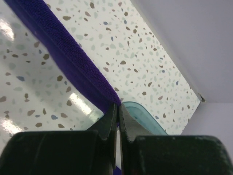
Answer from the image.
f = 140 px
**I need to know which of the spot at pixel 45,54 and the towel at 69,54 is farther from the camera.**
The spot at pixel 45,54

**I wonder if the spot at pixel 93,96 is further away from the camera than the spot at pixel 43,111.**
No

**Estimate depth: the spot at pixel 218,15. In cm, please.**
Approx. 42.6 centimeters

